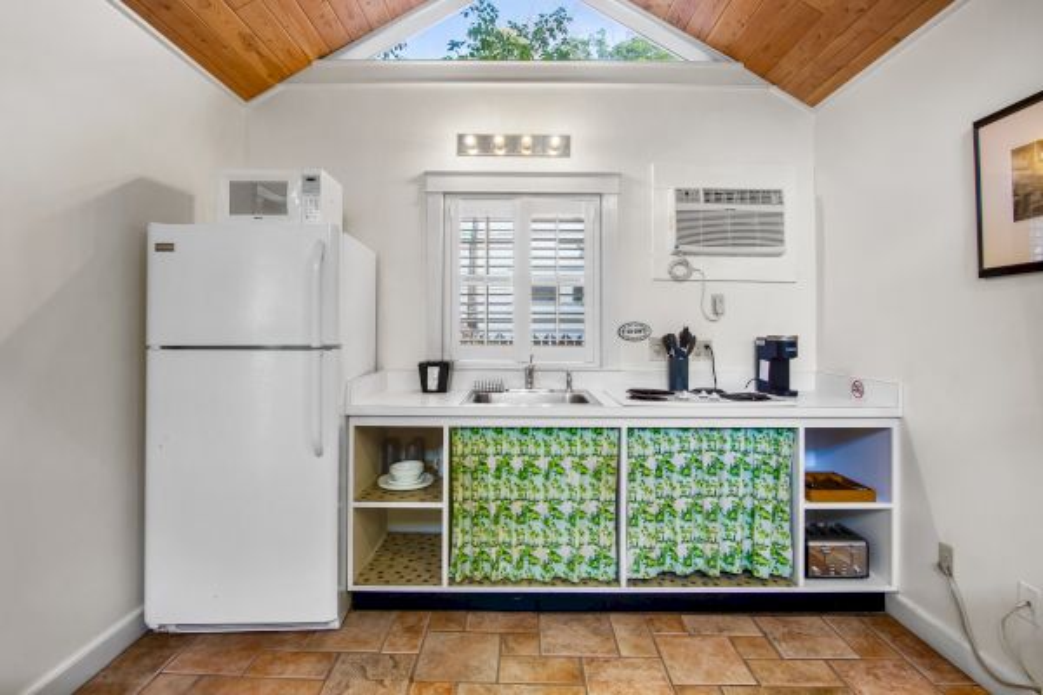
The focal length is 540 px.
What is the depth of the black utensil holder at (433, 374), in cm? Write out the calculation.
Edges: (418, 374), (451, 374)
Physical span ≈ 16.5 cm
Span in pixels = 451 - 418 = 33 px
Depth = focal length * physical span / span in pixels = 540 * 16.5 / 33 = 270.0 cm
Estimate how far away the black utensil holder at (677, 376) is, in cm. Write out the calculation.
Edges: (678, 356), (677, 391)
Physical span ≈ 18.2 cm
Span in pixels = sqrt((678 - 677)^2 + (391 - 356)^2) = 35 px
Depth = focal length * physical span / span in pixels = 540 * 18.2 / 35 = 280.8 cm
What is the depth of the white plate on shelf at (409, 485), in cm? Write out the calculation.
Edges: (376, 483), (434, 481)
Physical span ≈ 26.1 cm
Span in pixels = sqrt((434 - 376)^2 + (483 - 481)^2) = 58 px
Depth = focal length * physical span / span in pixels = 540 * 26.1 / 58 = 243.0 cm
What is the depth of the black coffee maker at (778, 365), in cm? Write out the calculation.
Edges: (775, 335), (775, 395)
Physical span ≈ 29.9 cm
Span in pixels = 395 - 335 = 60 px
Depth = focal length * physical span / span in pixels = 540 * 29.9 / 60 = 269.1 cm
